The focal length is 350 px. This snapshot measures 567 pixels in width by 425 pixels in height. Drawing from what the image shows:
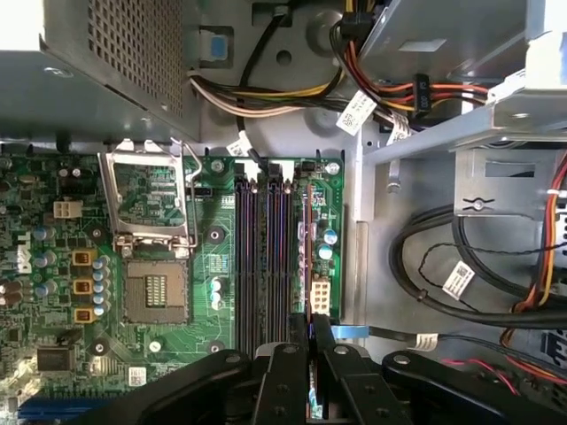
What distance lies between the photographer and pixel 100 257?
216 mm

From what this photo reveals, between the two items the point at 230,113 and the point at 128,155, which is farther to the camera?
the point at 230,113

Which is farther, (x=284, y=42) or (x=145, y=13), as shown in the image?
(x=284, y=42)

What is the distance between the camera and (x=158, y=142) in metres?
0.20

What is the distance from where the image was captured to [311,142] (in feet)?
0.76

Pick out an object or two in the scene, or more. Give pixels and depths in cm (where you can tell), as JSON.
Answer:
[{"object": "ram", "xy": [309, 266]}, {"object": "processor socket", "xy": [157, 290], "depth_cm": 22.3}]

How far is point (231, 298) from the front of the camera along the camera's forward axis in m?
0.23

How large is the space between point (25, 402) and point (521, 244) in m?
0.35

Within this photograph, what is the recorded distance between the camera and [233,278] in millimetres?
224

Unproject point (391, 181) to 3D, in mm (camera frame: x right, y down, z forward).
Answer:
(66, -22, 215)

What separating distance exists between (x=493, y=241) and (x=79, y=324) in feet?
0.92

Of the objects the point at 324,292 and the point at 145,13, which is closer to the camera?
the point at 145,13

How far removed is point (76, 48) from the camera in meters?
0.09

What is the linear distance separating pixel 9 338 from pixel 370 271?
0.24m

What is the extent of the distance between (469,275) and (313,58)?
0.587 ft

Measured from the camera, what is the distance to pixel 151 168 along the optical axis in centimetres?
21.9

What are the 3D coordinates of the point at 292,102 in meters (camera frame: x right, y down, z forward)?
(0.005, -0.070, 0.216)

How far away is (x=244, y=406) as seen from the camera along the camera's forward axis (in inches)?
4.12
